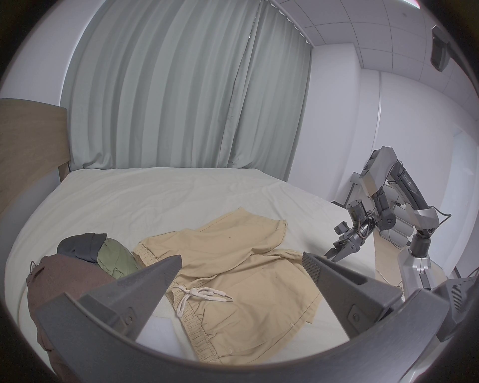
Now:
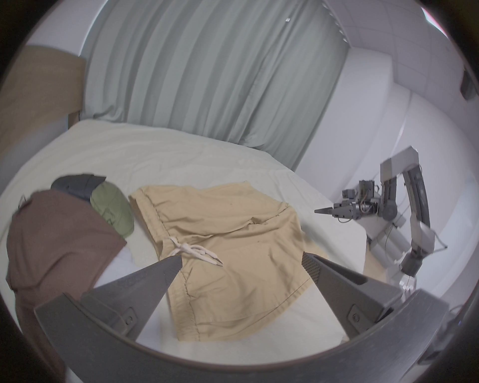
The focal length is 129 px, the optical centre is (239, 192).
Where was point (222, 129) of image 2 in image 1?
[209, 156]
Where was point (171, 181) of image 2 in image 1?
[168, 226]
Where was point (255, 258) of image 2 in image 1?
[262, 286]
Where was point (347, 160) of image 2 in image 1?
[335, 156]
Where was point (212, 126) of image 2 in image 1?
[199, 156]
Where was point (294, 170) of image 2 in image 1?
[286, 179]
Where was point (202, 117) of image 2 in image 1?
[188, 150]
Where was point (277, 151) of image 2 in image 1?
[266, 165]
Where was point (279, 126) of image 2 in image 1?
[262, 141]
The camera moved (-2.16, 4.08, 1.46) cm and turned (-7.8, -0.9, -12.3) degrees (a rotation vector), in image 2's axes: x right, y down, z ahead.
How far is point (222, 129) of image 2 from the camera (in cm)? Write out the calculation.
Match in image 1: (209, 156)
Lens distortion: small
Corrected for the turn = (209, 156) rotated by (7.8, 0.9, 12.3) degrees = (220, 131)
Disparity in x = 220 - 222 = -2 px, too small to triangulate
Estimated depth ≈ 125.2 cm
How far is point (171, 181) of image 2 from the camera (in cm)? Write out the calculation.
Match in image 1: (168, 226)
Lens distortion: too large to triangulate
Estimated depth ≈ 38.5 cm
